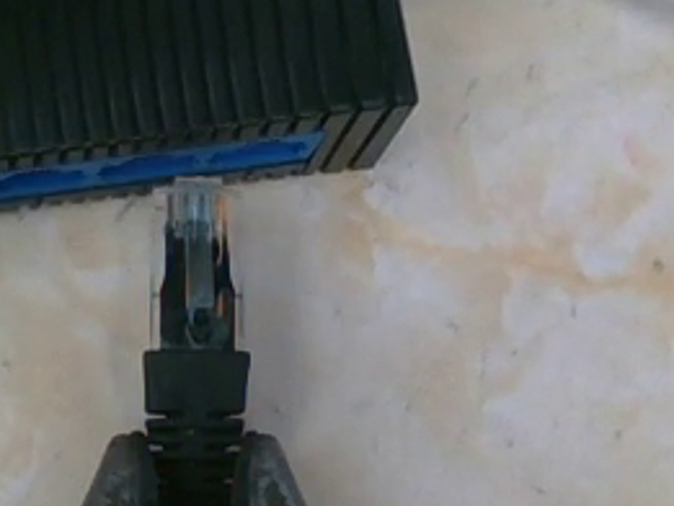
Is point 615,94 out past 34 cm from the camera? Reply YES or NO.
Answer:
NO
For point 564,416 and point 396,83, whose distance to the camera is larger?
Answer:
Point 564,416 is more distant.
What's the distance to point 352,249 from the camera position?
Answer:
Approximately 16.3 cm.
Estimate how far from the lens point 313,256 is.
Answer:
16.1 cm from the camera.
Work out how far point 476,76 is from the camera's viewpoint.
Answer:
I'd say 17.2 cm.
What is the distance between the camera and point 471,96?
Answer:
Estimated at 17.1 cm.
